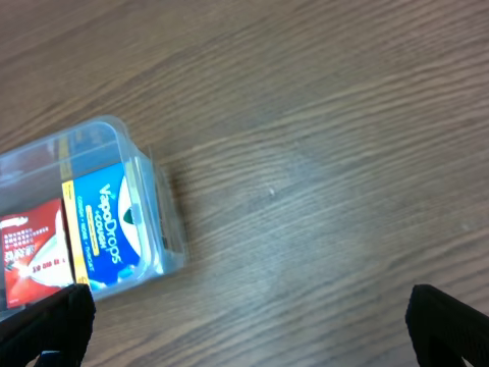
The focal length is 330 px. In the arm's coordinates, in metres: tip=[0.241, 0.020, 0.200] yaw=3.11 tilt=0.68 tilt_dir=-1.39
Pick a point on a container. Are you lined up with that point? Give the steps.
Container: at (7, 185)
Going straight down, the gripper lands at: (285, 274)
Error right in the picture ≈ -0.255 m
Error up in the picture ≈ 0.077 m
Picture right, in the arm's axes = (cos(yaw), sin(yaw)) = (cos(3.11), sin(3.11)) = (-1.000, 0.032)
Picture up, in the arm's axes = (-sin(yaw), cos(yaw)) = (-0.032, -1.000)
Move = error right * picture right + error up * picture up = -0.255 * (-1.000, 0.032) + 0.077 * (-0.032, -1.000) = (0.253, -0.085) m
Target = tip + move = (0.241, 0.020) + (0.253, -0.085) = (0.494, -0.065) m
Distance to move = sqrt(0.253^2 + (-0.085)^2) = 0.267 m
Lined up (within 0.02 m)? 0.267 >= 0.02, so no
